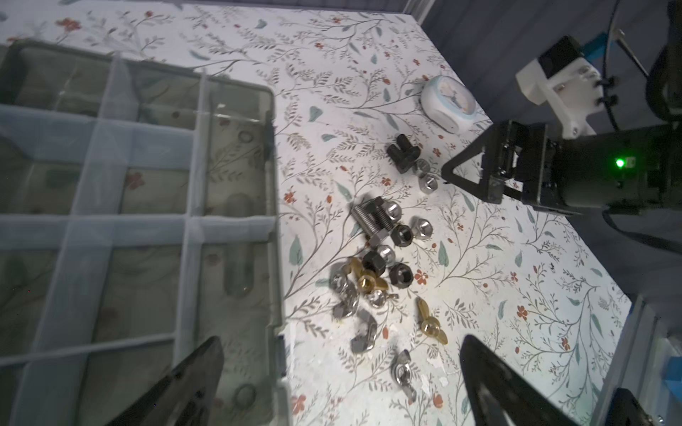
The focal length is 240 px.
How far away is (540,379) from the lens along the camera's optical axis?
29.7 cm

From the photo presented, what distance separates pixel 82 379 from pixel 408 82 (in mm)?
536

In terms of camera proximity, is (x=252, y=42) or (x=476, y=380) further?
(x=252, y=42)

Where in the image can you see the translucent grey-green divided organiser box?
(274, 206)

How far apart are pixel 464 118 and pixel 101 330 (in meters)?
0.50

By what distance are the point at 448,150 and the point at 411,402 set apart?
0.35 m

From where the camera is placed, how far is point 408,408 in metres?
0.23

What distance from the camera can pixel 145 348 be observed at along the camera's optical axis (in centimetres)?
18.0

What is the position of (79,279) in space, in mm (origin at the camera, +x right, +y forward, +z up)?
(-182, 167, -43)

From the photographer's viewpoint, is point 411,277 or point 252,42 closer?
point 411,277

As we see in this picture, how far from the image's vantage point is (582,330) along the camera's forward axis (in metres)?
0.36

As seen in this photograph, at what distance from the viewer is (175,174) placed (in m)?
0.24

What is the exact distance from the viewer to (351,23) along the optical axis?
45.8 cm

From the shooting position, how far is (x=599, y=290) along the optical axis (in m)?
0.41

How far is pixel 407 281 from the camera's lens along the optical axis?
0.897 ft

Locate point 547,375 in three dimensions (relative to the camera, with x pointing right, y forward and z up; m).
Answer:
(0.261, 0.302, -0.192)

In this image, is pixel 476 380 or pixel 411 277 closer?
pixel 476 380

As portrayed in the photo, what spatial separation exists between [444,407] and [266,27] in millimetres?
519
